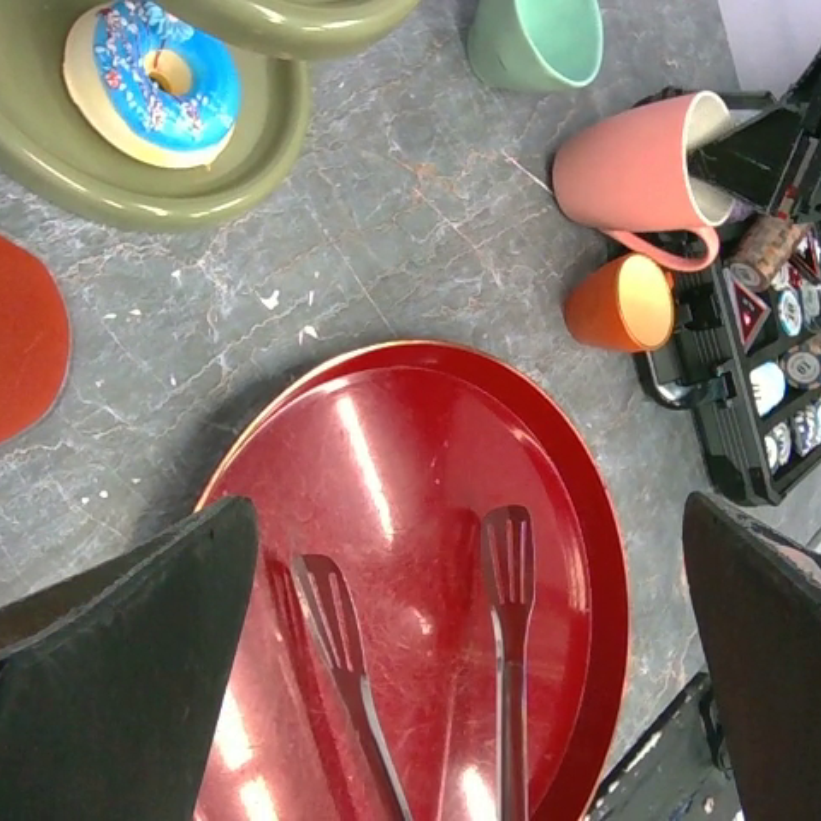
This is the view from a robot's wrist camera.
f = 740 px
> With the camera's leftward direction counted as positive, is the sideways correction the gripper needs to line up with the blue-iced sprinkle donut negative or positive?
Positive.
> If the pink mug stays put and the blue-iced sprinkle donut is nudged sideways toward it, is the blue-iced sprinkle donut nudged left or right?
Right.
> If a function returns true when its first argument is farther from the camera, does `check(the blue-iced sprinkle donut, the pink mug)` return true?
No.
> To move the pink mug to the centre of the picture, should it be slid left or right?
Left.
